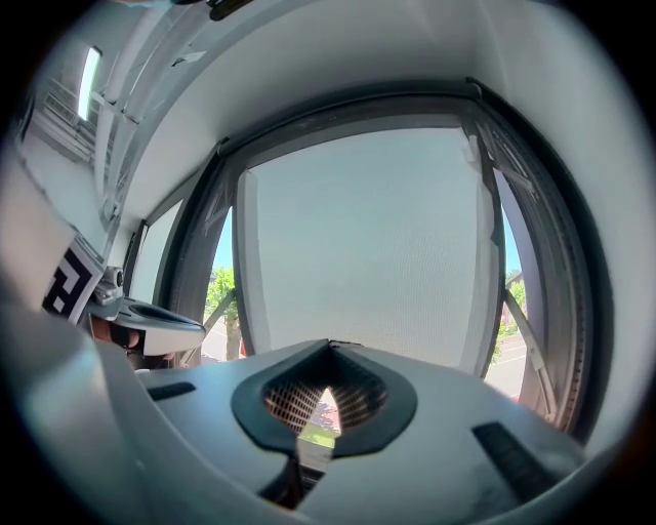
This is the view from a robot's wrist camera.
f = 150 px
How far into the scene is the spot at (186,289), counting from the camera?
Depth: 33.8 centimetres.
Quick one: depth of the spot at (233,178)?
47.8 centimetres.
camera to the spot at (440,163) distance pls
About 32.1 centimetres.
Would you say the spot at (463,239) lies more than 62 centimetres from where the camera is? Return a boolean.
false
